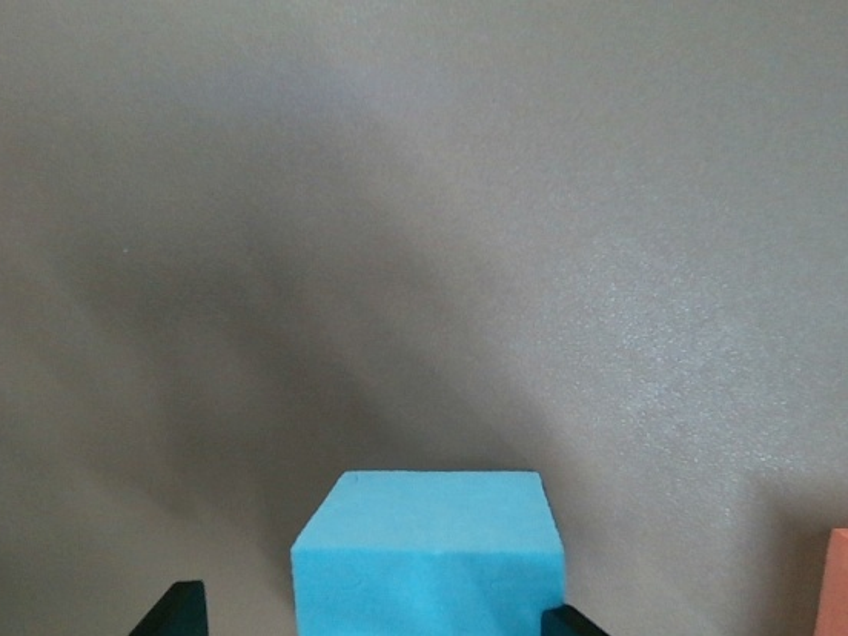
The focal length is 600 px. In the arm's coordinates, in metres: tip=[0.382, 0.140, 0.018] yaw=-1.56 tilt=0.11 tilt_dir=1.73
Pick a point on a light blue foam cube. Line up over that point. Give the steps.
Light blue foam cube: pixel (429, 572)
Where the gripper would land: (382, 587)
Gap right in the picture ~ 0.016 m
Gap up in the picture ~ 0.023 m
Picture right, in the arm's axes = (cos(yaw), sin(yaw)) = (cos(-1.56), sin(-1.56)) = (0.011, -1.000)
Picture up, in the arm's axes = (-sin(yaw), cos(yaw)) = (1.000, 0.011)
Move = gap right * picture right + gap up * picture up = 0.016 * (0.011, -1.000) + 0.023 * (1.000, 0.011) = (0.023, -0.016) m
New position = tip + move = (0.382, 0.140) + (0.023, -0.016) = (0.405, 0.124) m
Length of the move = sqrt(0.023**2 + (-0.016)**2) = 0.028 m
Already lined up (within 0.02 m)? 0.028 >= 0.02, so no
